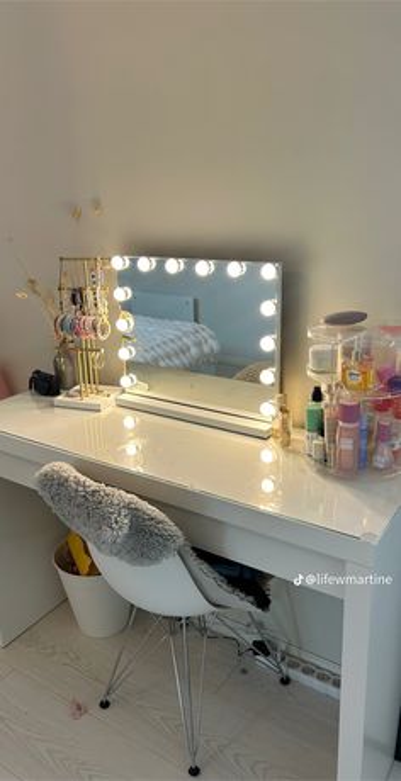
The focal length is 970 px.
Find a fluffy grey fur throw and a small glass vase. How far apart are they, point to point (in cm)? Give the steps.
Fluffy grey fur throw: at (128, 528), depth ≈ 205.1 cm
Small glass vase: at (65, 367), depth ≈ 268.8 cm
Difference in the image plane ≈ 42.1 cm
Depth difference = 268.8 − 205.1 = 63.7 cm
Distance = √(difference in the image plane² + depth difference²) = √(42.1² + 63.7²) = 76.4 cm
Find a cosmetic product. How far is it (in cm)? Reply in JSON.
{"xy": [347, 437], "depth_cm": 211.2}
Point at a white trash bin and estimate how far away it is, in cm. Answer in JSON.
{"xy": [92, 600], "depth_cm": 278.6}
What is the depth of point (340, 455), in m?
2.14
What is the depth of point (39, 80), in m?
2.60
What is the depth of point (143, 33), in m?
2.38
